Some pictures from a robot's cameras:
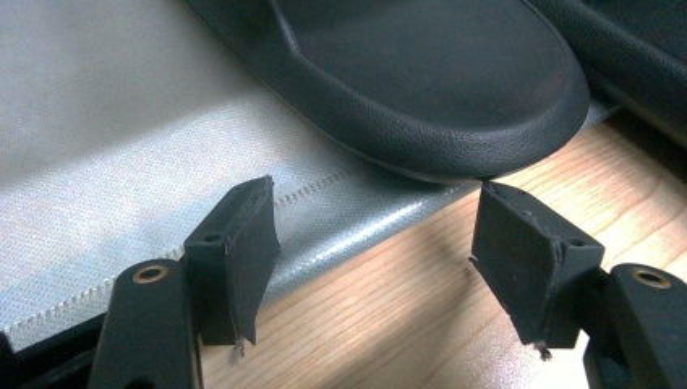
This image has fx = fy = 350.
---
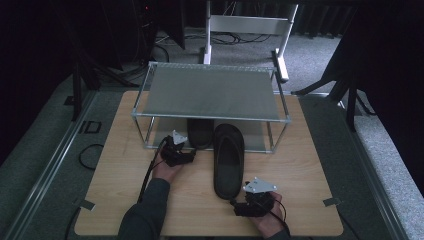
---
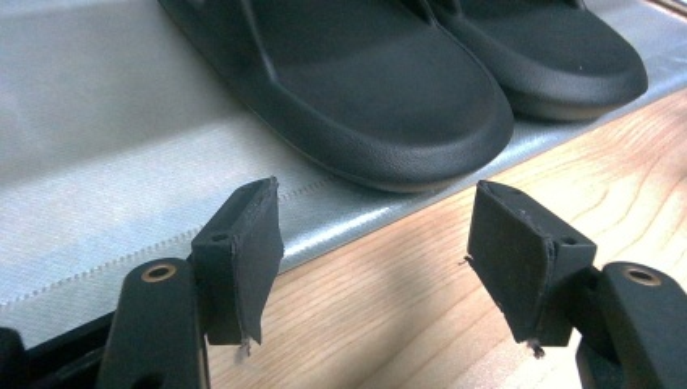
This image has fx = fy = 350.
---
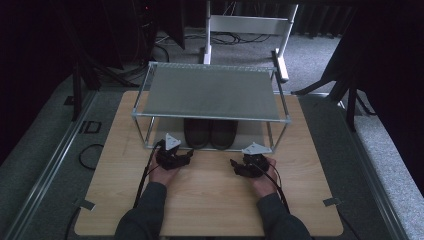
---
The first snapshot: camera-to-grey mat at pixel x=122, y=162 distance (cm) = 12.8
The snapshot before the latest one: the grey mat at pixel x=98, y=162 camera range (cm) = 14.6
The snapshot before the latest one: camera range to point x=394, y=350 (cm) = 10.8
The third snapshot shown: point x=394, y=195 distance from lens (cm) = 14.0
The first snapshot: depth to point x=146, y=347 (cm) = 4.9
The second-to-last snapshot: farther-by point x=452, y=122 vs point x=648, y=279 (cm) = 6.0
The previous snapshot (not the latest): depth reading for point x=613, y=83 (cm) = 15.0
